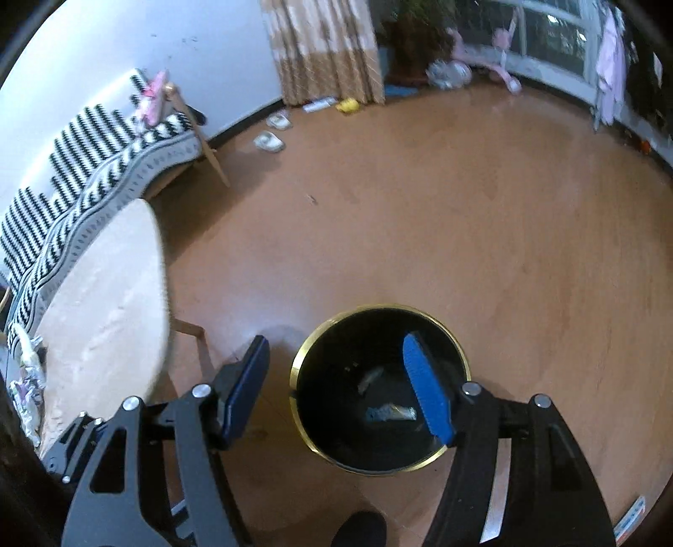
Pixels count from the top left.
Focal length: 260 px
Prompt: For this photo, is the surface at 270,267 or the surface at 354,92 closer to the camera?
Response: Should be the surface at 270,267.

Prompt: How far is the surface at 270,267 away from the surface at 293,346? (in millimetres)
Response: About 287 millimeters, straight-line.

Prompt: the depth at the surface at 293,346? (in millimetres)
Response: 639 millimeters or so.

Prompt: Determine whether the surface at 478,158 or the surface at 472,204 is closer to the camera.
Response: It's the surface at 472,204.

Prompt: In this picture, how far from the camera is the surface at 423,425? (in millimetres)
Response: 416 millimeters from the camera.

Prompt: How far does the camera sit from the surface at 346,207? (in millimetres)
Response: Its depth is about 888 millimeters.

